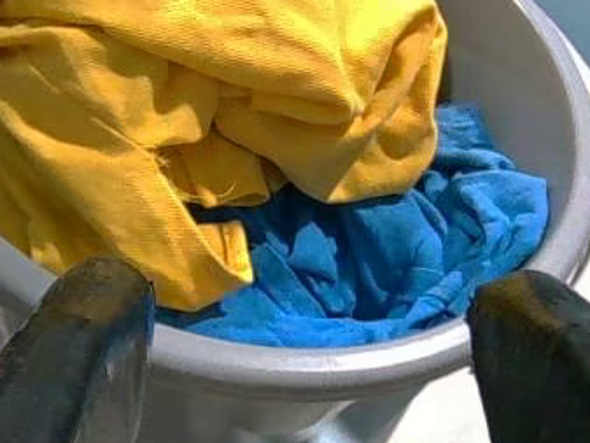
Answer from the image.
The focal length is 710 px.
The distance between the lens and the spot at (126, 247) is 27.2 cm.
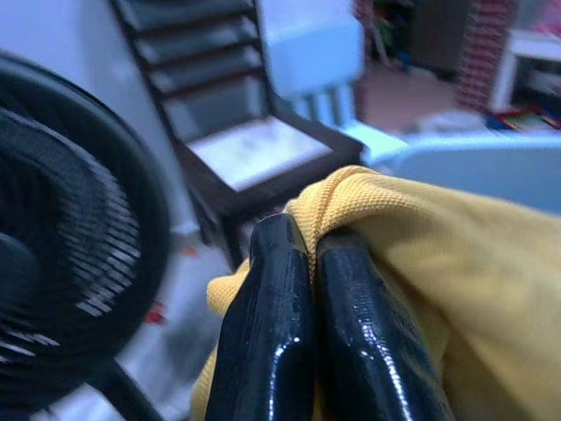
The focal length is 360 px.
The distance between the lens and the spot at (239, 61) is 104.6 cm.
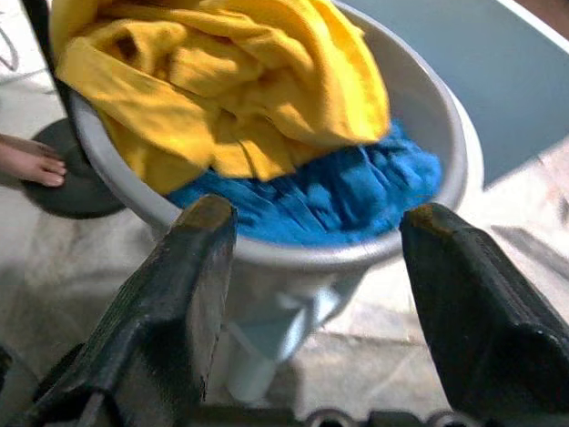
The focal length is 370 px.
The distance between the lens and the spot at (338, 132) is 28.2 cm.
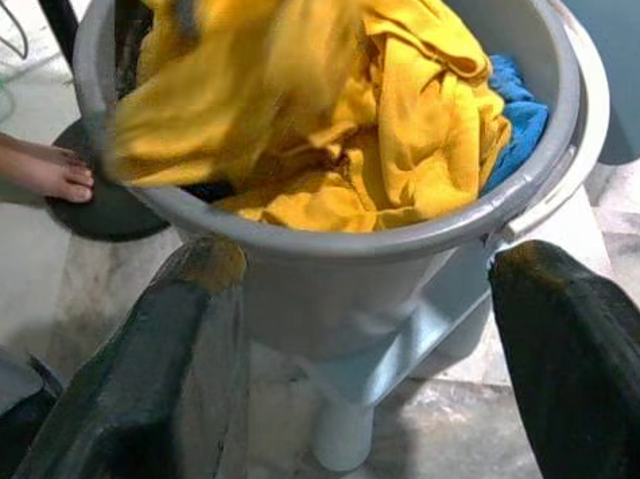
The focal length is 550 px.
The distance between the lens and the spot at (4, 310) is 89.2 cm.
